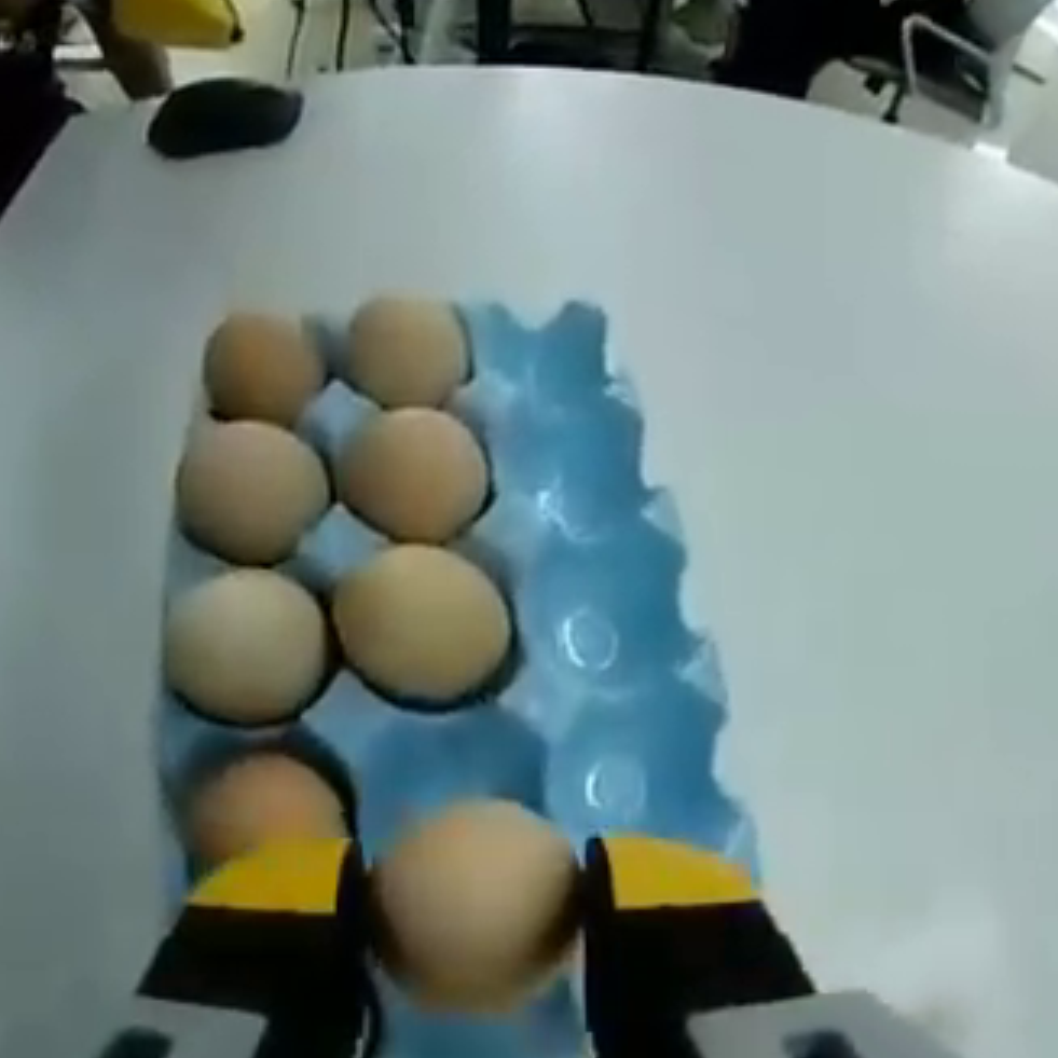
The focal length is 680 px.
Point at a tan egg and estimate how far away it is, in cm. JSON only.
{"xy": [418, 613], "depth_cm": 15.8}
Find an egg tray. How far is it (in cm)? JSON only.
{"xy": [600, 719], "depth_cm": 17.0}
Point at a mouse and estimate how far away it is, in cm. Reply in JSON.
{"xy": [211, 114], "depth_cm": 33.4}
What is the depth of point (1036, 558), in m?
0.233
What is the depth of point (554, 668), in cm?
16.7
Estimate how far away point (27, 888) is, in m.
0.159
